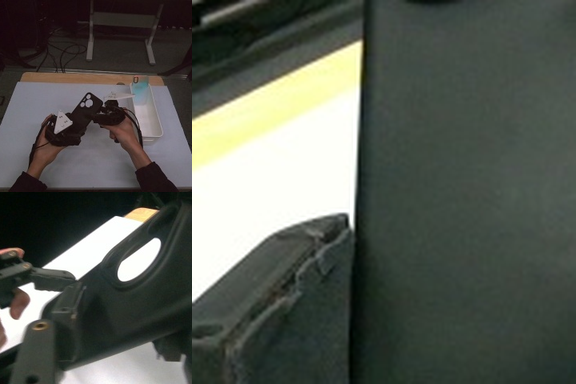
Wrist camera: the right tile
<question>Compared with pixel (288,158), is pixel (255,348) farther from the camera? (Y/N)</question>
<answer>N</answer>
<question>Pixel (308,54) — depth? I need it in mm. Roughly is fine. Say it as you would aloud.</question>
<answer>One thousand nine hundred eleven millimetres</answer>
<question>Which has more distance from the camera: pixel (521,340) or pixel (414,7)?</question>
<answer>Pixel (414,7)</answer>
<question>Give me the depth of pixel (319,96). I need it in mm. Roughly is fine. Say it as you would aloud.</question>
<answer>Four hundred seventy-seven millimetres</answer>
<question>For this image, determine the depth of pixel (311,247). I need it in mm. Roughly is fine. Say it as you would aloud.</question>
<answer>Eighty-five millimetres</answer>
